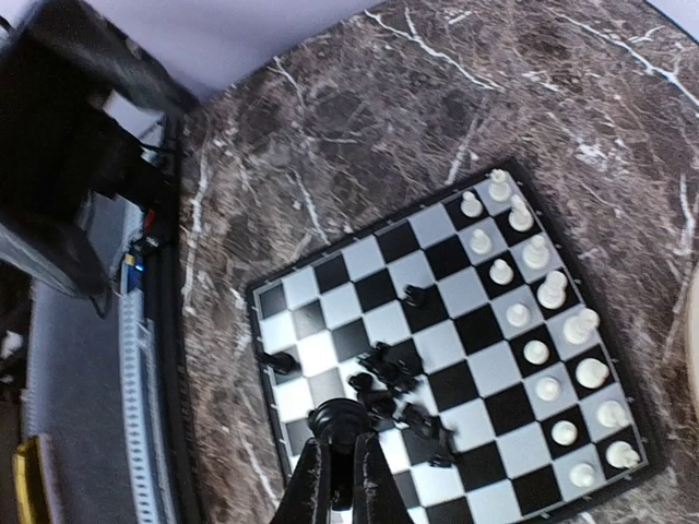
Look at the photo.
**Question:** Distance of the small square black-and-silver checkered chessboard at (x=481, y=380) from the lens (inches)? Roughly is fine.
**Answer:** approx. 10 inches

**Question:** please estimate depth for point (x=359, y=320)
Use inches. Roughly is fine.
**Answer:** approx. 12 inches

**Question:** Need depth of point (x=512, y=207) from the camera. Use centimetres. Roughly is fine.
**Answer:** approx. 28 centimetres

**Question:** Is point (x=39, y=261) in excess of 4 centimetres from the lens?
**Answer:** yep

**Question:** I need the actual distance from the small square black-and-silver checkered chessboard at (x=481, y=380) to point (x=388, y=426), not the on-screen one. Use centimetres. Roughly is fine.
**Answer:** approx. 8 centimetres

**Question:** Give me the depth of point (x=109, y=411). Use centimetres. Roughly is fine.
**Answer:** approx. 41 centimetres

